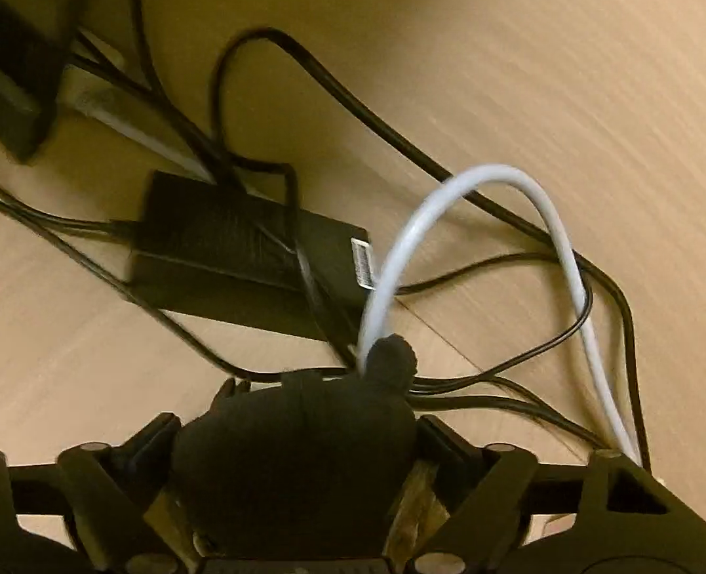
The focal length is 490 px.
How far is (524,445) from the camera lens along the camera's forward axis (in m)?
0.26

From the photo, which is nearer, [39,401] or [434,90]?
[39,401]

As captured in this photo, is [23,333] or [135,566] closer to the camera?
[135,566]

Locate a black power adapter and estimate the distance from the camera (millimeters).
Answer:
[237,252], 195 millimeters

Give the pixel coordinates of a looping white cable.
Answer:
(478, 179)

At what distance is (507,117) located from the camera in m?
0.20

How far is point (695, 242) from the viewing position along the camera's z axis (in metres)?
0.19

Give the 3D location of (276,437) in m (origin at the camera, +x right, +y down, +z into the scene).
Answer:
(-0.016, 0.031, 0.099)

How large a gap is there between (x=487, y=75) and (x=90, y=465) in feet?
0.67

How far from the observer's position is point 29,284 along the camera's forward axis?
0.548 ft

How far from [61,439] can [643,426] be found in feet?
0.92

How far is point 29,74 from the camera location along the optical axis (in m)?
0.09

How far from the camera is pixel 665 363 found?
23.1 centimetres

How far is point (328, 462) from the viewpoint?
0.321 feet

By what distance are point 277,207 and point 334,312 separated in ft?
0.18

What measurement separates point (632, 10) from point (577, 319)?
149 millimetres

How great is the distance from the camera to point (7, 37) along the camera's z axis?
87 millimetres

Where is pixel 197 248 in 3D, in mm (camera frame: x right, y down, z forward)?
(-61, -16, 188)
